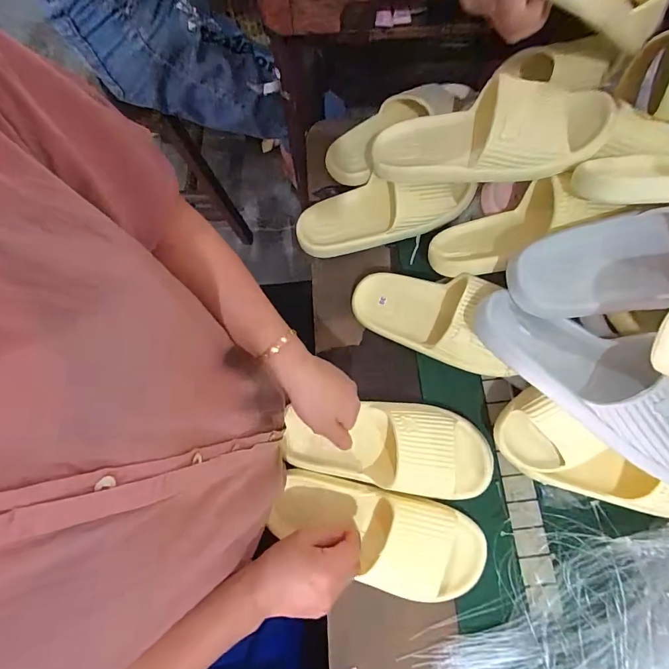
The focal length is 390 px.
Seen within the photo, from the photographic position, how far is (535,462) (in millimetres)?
465

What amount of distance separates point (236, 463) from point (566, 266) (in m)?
0.388

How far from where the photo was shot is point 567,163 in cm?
44.1

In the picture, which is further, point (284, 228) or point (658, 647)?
point (284, 228)

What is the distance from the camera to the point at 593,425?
0.382 m

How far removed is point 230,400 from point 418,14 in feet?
1.721

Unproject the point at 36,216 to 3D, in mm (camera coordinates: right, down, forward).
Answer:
(-144, -57, 189)

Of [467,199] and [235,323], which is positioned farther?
[467,199]

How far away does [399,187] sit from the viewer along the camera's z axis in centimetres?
51.4

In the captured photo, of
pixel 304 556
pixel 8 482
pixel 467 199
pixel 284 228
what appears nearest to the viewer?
pixel 8 482

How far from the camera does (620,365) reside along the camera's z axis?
0.413 metres

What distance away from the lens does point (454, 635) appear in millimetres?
447

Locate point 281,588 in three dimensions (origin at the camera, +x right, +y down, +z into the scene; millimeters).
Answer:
(-50, 242, 372)

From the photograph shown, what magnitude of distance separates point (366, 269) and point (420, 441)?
255 mm

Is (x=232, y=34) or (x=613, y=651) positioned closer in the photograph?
(x=613, y=651)

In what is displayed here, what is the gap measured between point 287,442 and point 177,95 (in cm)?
62.9

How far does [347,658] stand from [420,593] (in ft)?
0.363

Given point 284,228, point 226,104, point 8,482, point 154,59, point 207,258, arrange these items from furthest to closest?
point 284,228
point 226,104
point 154,59
point 207,258
point 8,482

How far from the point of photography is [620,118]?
43.8cm

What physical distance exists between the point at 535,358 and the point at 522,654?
0.328m

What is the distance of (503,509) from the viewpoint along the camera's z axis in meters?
0.483

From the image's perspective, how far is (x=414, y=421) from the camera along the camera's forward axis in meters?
0.466

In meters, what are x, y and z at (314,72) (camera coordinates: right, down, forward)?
(-0.033, -0.431, 0.642)
